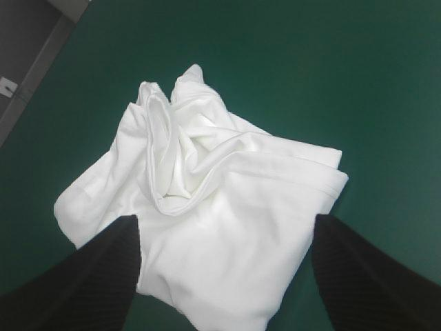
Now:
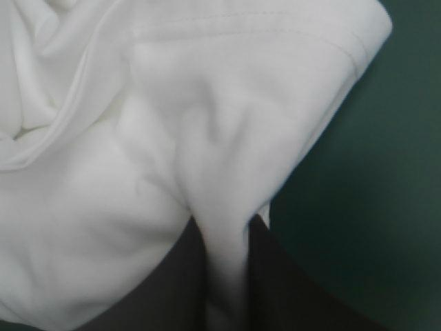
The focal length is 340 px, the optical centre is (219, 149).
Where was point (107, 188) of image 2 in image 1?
[259, 248]
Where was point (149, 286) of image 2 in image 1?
on the gripper
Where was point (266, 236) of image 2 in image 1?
on the gripper
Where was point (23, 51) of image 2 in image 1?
[209, 171]
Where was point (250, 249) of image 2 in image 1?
on the gripper
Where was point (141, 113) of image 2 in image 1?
[276, 209]
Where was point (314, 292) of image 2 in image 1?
on the gripper
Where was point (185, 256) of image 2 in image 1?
on the gripper
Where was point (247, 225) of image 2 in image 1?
on the gripper
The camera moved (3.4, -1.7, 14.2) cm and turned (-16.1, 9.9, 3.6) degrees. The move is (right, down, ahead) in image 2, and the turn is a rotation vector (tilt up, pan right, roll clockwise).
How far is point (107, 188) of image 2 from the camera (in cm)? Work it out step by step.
In image 1: (259, 248)
Lens distortion: small
With the camera's turn undone = (259, 248) rotated by (16.1, -9.9, -3.6) degrees = (202, 149)
Shift in x = 202 - 107 = 95 px
Pixels from centre = 202 - 219 = -17 px
Depth = (focal length · move right - pixels from centre · move ahead) / shift = (340 · 3.4 - (-17) · 14.2) / 95 = (1156 - (-241.4)) / 95 = 1397.4 / 95 = 14.7 cm
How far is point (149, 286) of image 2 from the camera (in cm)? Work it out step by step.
In image 1: it moves with the camera, so can't triangulate
Depth ≈ 7.6 cm
